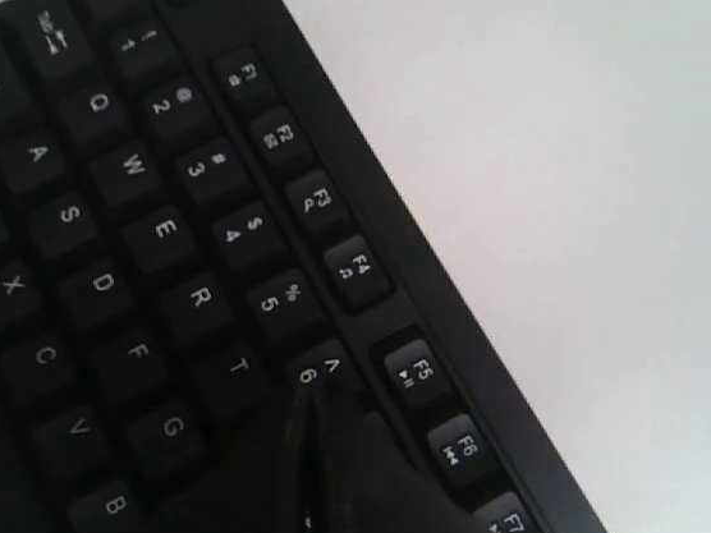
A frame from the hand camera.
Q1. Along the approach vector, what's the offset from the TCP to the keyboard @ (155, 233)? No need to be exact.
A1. 5 centimetres.

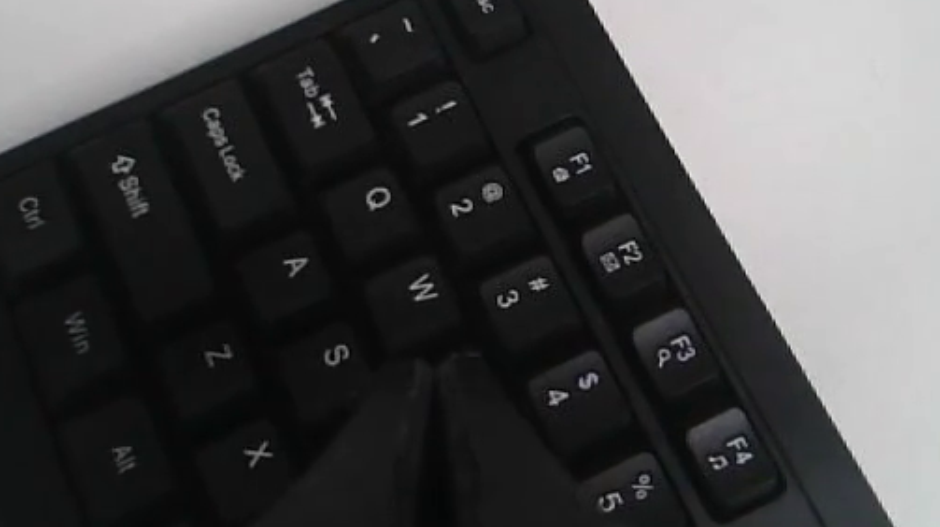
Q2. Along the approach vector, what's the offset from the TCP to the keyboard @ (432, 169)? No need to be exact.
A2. 6 centimetres.

